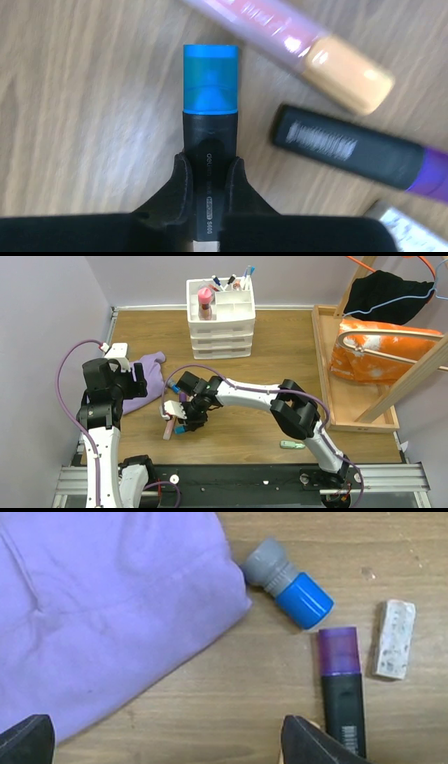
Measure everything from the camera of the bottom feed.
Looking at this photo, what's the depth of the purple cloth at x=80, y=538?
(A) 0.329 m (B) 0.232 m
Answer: (A)
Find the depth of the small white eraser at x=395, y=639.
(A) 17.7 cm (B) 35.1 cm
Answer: (B)
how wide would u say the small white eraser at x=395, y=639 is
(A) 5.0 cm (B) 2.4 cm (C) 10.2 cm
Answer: (B)
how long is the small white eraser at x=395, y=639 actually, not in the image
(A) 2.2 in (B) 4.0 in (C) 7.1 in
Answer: (A)
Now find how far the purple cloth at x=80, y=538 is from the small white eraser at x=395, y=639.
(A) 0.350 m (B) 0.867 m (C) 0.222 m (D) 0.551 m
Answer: (C)
